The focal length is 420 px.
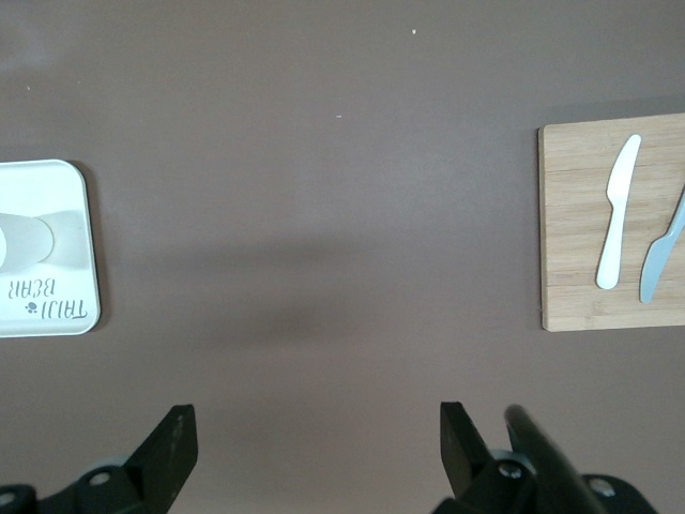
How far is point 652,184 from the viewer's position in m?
0.457

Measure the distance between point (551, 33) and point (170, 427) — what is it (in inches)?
20.99

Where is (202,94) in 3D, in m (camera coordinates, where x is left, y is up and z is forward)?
(0.170, 0.196, 0.492)

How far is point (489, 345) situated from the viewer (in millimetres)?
503

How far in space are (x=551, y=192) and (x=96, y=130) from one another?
1.793ft

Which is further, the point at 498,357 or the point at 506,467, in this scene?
the point at 498,357

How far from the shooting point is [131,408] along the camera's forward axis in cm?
54.3

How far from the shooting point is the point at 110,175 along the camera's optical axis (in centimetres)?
51.0

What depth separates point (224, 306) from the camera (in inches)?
20.45

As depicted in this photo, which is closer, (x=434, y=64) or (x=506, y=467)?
(x=506, y=467)

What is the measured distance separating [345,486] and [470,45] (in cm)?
56.1

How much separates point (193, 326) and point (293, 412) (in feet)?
0.556

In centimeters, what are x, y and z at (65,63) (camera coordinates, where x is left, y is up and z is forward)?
(33.9, 23.7, 49.7)

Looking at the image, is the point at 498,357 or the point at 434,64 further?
the point at 498,357

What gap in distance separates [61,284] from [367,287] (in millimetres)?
393

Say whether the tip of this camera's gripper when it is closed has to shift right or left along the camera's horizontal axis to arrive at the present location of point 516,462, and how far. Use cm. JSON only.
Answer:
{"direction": "right", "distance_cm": 5.5}

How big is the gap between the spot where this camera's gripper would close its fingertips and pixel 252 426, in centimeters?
41.8

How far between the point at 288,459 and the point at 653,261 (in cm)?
50.2

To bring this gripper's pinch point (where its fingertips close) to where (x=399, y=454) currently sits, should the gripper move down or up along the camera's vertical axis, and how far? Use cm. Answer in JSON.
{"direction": "down", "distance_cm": 19.0}

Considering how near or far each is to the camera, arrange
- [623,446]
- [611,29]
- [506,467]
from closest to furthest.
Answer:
[506,467] < [611,29] < [623,446]

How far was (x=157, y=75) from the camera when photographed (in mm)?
492

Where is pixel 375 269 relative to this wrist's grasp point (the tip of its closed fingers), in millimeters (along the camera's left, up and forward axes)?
(-47, 47, 338)

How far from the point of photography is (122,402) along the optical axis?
54.3 centimetres

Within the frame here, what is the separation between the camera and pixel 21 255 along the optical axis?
0.474m

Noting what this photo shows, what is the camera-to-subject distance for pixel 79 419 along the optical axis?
550 millimetres

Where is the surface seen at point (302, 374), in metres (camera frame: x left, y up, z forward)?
(0.054, -0.146, 0.523)

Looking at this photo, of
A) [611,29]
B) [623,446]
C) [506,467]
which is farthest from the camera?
[623,446]
